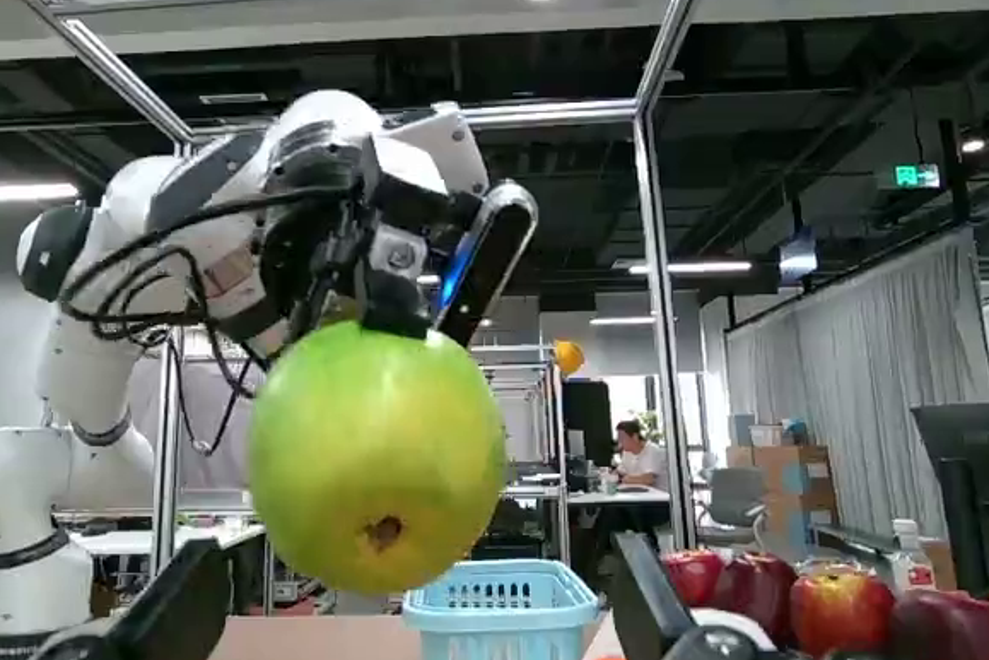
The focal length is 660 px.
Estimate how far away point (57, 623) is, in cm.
79.7
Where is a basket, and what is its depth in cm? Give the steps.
Position in the image: (501, 623)
Edge pixels: (422, 636), (581, 636)
Span in the image = 581 - 422 = 159 px
True span ≈ 16.5 cm
Distance = focal length * true span / span in the image = 660 * 16.5 / 159 = 68.5 cm
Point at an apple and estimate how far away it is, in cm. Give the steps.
Position in the image: (376, 431)
Edge pixels: (377, 332), (377, 594)
Span in the image = 594 - 332 = 262 px
True span ≈ 8.5 cm
Distance = focal length * true span / span in the image = 660 * 8.5 / 262 = 21.4 cm
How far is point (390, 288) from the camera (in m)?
0.232
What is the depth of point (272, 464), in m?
0.205
